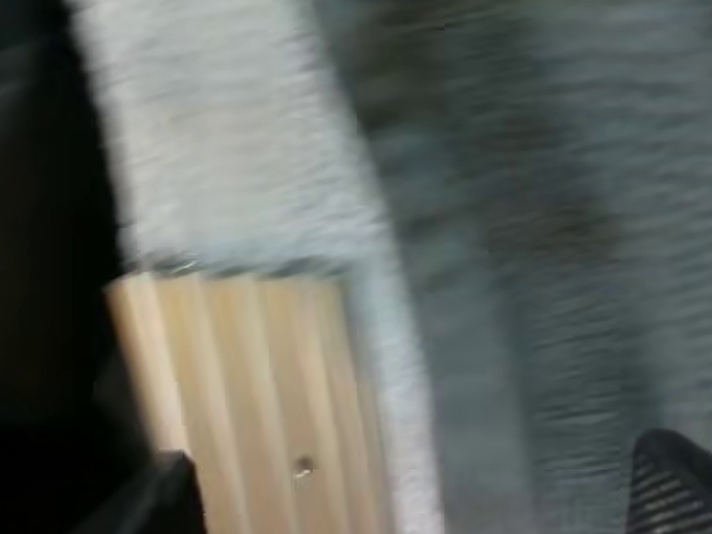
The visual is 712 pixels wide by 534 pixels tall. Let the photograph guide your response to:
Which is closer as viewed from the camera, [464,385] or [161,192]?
[464,385]

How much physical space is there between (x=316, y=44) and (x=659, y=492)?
5.98 inches

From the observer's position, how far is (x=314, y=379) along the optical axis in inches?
9.23

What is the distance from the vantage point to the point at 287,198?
232mm

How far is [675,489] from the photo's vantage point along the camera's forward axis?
8.9 cm

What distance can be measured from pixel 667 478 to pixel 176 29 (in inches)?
7.25

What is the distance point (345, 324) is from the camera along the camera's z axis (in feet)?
0.763

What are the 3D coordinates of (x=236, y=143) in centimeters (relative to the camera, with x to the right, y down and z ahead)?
(-3.3, -3.4, 23.4)

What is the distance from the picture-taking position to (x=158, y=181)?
0.250m

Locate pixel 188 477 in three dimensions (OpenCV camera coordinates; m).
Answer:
(-0.019, 0.024, 0.097)

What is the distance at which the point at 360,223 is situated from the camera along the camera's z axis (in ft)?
0.735

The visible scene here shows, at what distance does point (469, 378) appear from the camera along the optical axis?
21.4 centimetres

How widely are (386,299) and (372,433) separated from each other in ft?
0.133

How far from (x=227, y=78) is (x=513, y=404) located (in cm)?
11.5

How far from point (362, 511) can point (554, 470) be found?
0.064 meters

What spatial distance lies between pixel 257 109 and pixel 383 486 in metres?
0.112

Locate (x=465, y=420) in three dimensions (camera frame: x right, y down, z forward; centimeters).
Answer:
(2.9, 4.1, 22.1)

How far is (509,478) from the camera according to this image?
8.64 inches

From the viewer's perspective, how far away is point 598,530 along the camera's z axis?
0.212 m
